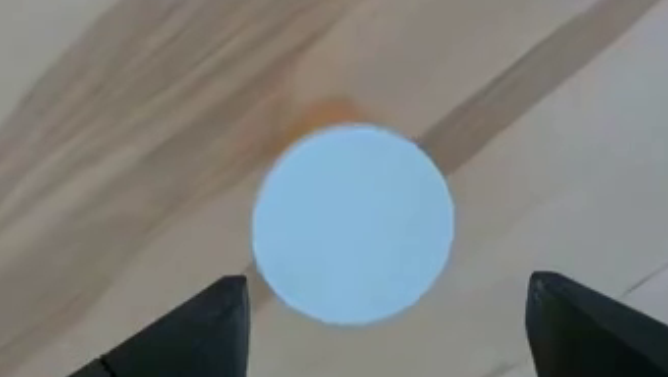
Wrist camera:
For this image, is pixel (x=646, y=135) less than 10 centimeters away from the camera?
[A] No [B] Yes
A
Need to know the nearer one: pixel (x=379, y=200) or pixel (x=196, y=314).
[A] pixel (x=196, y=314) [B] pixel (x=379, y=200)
A
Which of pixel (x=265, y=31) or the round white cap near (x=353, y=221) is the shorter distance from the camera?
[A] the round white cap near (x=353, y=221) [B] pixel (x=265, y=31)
A
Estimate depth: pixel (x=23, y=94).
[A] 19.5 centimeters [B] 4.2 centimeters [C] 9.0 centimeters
A
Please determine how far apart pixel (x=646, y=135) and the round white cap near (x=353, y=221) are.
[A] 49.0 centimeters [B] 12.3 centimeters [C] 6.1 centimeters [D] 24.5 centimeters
B
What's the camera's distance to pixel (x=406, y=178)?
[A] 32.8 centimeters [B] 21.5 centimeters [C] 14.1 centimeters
C
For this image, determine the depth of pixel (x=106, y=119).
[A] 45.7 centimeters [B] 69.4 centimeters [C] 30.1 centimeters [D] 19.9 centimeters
D
